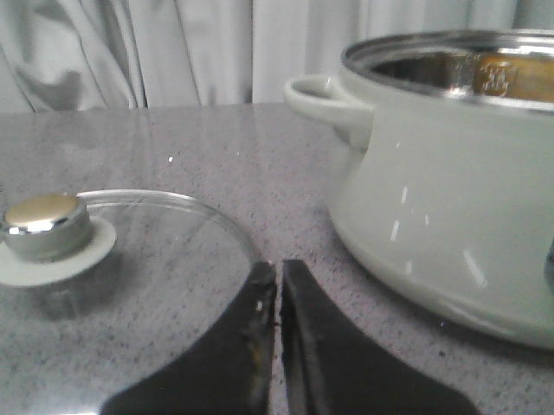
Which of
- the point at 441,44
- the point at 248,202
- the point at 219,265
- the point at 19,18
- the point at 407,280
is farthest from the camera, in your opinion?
the point at 19,18

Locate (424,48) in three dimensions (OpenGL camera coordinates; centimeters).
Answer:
(11.5, 11.1, -33.7)

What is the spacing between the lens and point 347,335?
0.075 metres

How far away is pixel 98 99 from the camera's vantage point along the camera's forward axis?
63.2 cm

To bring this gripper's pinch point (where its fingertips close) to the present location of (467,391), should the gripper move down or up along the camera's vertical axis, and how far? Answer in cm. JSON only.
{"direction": "down", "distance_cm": 6.4}

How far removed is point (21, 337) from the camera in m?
0.244

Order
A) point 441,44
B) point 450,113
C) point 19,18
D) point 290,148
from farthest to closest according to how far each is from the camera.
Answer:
point 19,18 > point 290,148 > point 441,44 > point 450,113

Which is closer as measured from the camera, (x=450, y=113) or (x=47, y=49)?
(x=450, y=113)

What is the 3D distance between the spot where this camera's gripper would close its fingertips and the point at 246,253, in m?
0.198

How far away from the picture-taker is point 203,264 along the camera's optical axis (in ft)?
0.993

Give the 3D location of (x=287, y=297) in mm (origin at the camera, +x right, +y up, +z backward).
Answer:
(2, -24, -94)

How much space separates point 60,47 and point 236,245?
17.93 inches

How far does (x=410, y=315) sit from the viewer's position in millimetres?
255

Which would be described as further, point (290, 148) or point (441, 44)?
point (290, 148)

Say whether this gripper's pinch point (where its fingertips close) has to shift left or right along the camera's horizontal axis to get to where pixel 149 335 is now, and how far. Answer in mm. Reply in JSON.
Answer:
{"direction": "left", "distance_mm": 73}

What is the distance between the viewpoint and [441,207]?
19.9 cm

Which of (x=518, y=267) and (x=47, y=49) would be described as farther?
(x=47, y=49)

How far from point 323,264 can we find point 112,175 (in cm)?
25.0

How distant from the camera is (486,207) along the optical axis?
185 mm

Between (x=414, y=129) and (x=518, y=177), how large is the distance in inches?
1.87

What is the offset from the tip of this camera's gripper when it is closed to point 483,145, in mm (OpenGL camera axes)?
(86, 51, -62)

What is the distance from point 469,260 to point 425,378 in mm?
154

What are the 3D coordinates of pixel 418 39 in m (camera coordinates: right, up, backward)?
(0.111, 0.119, -0.340)

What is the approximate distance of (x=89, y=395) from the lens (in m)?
0.211

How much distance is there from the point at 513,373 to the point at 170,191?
0.302 meters

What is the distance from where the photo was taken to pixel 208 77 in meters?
0.645

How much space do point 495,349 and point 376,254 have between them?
0.261 ft
